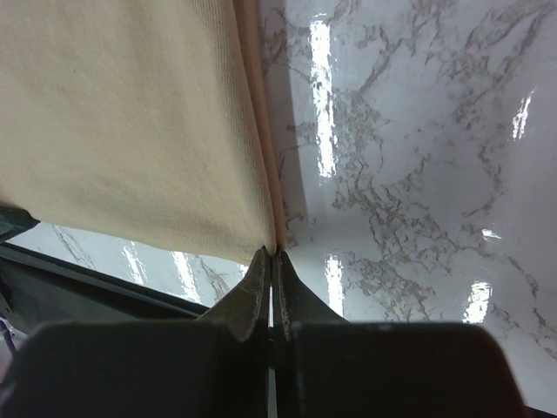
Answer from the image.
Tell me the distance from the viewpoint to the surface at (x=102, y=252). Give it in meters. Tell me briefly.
Close to 0.244 m.
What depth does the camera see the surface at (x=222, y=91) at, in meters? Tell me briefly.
I'd estimate 0.121 m.
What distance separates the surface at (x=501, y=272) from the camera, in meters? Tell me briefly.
The depth is 0.116 m.
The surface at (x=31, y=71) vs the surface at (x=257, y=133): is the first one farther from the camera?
Yes.
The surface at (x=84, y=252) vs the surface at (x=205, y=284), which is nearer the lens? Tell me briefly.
The surface at (x=205, y=284) is nearer.
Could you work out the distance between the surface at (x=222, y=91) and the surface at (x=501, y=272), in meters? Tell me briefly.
The distance is about 0.116 m.
